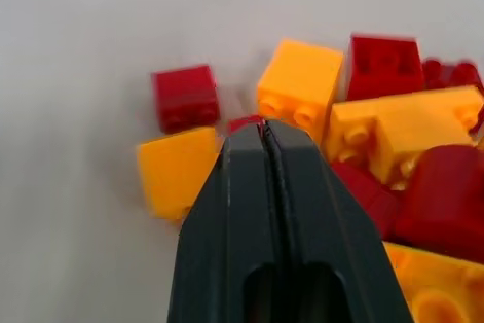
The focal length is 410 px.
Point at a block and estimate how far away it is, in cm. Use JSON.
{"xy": [299, 83], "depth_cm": 17.8}
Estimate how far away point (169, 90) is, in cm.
19.1
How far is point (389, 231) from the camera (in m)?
0.136
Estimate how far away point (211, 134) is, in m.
0.173
